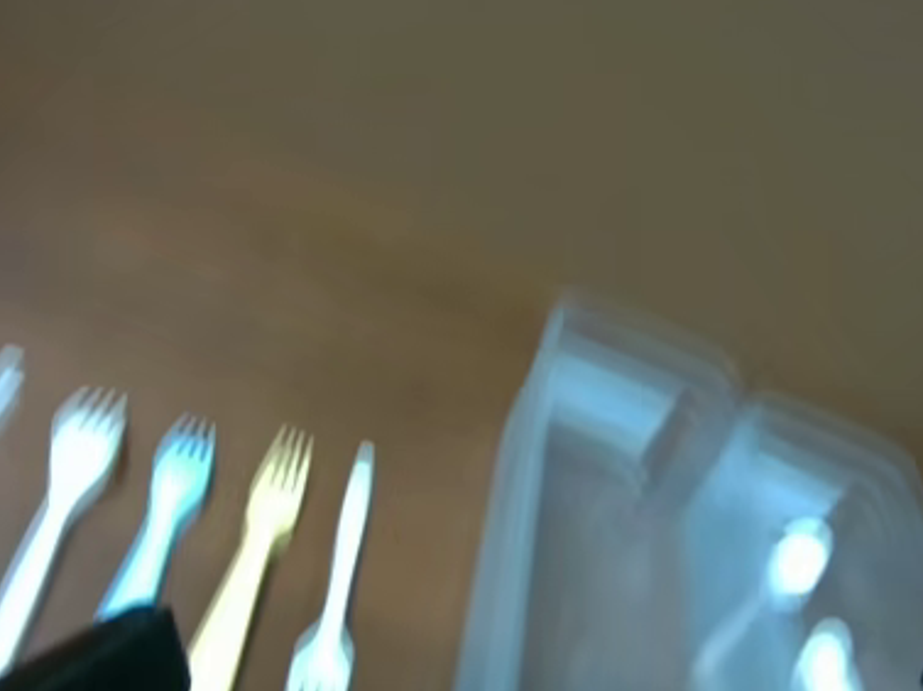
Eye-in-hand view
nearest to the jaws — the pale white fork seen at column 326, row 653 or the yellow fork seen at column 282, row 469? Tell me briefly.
closer: the pale white fork
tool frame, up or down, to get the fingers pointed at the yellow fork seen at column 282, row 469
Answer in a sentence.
For pointing at the yellow fork seen at column 282, row 469, the required vertical shift in the gripper frame is down.
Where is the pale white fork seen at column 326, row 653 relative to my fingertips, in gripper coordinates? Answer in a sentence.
Move 111 mm left, 215 mm down and 202 mm forward.
